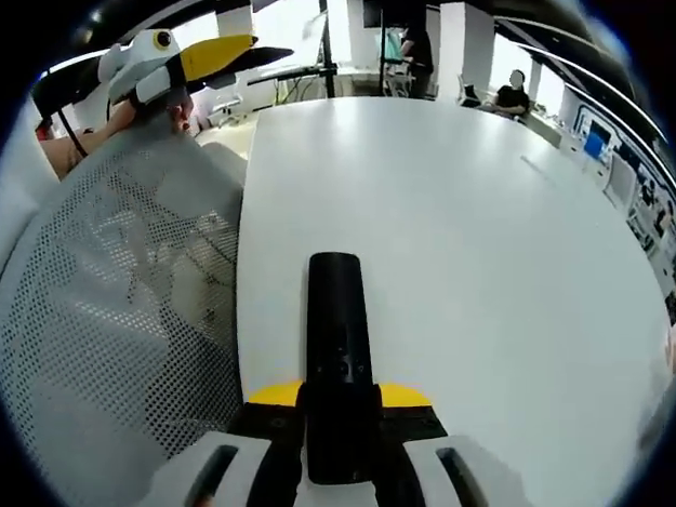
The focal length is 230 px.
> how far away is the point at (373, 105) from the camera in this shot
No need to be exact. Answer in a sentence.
The point at (373, 105) sits 55 cm from the camera.
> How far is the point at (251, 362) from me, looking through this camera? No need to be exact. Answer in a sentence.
From the look of it, the point at (251, 362) is 13 cm from the camera.
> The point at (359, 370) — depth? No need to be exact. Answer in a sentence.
The depth of the point at (359, 370) is 11 cm.
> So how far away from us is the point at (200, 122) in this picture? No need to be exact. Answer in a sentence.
In this image, the depth of the point at (200, 122) is roughly 314 cm.
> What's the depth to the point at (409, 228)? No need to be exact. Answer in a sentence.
The point at (409, 228) lies at roughly 21 cm from the camera.
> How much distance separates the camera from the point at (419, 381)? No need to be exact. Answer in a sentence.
From the viewpoint of this photo, the point at (419, 381) is 12 cm away.
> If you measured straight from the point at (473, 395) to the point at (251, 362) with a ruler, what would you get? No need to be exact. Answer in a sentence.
As the crow flies, the point at (473, 395) to the point at (251, 362) is 15 cm.
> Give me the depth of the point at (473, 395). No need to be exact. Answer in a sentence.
From where the picture was taken, the point at (473, 395) is about 11 cm away.
